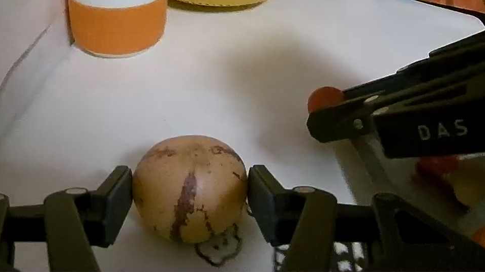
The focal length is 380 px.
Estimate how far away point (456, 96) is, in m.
0.11
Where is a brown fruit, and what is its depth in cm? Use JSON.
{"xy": [190, 183], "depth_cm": 13.7}
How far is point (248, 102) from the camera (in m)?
0.25
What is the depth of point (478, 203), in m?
0.16
